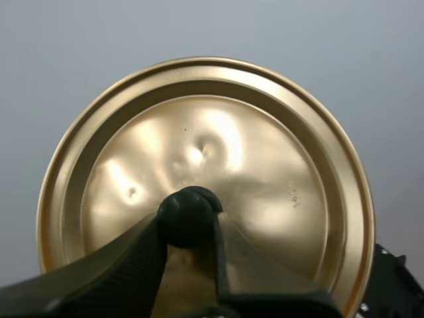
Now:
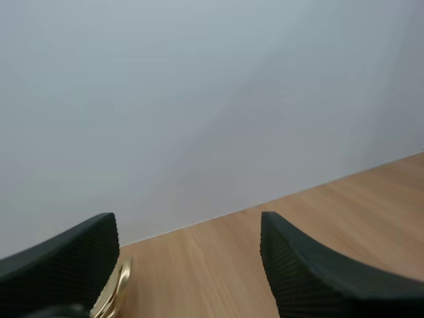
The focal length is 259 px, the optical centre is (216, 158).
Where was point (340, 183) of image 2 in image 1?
out of view
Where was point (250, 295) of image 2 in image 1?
out of view
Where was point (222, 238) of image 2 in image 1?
out of view
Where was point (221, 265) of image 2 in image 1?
out of view
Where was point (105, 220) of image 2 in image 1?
on the gripper
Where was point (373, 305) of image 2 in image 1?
on the gripper
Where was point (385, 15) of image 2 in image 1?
out of view
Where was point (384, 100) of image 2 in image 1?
out of view
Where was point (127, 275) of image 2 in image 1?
out of view
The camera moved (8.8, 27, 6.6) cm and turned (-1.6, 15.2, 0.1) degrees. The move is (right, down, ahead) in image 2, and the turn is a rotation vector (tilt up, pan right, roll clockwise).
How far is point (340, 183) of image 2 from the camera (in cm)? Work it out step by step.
In image 1: out of view, so can't triangulate
Depth: about 59.8 cm
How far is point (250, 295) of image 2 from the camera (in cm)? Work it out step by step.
In image 1: out of view, so can't triangulate
Depth: about 36.1 cm
